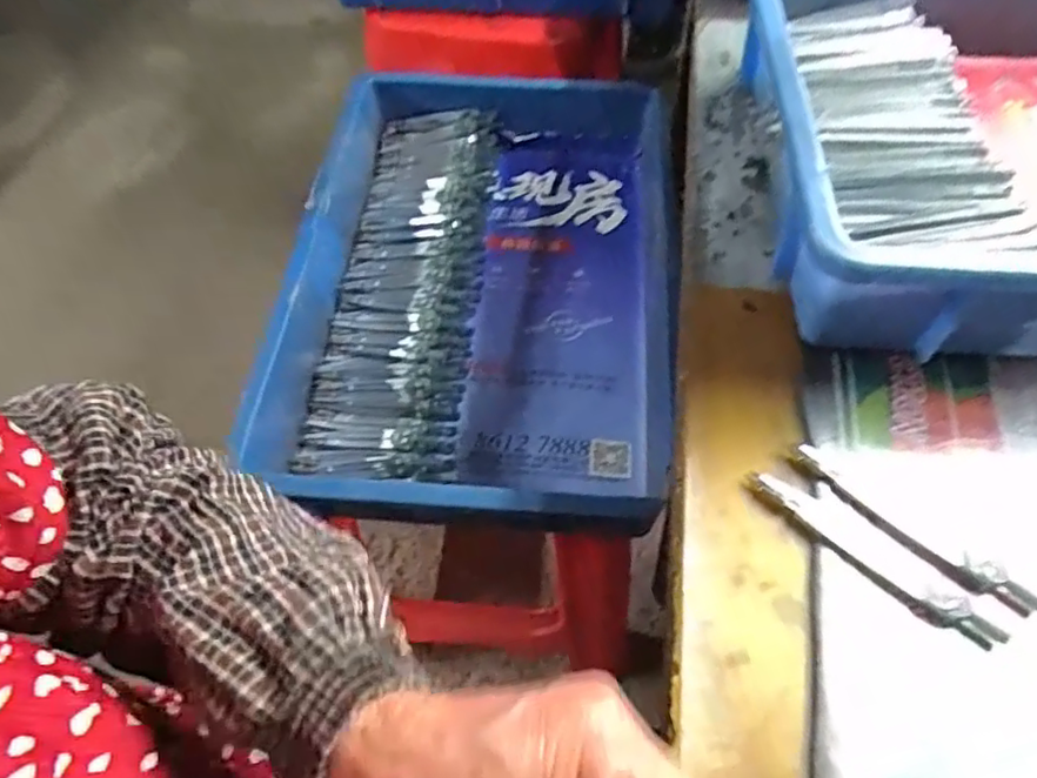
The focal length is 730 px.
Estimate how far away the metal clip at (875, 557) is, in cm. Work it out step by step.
Edges: (747, 476), (999, 643)
Actual size ~ 12.6 cm
Size in the image = sqrt((999 - 747)**2 + (643 - 476)**2) = 302 px
Depth = focal length * actual size / size in the image = 730 * 12.6 / 302 = 30.5 cm
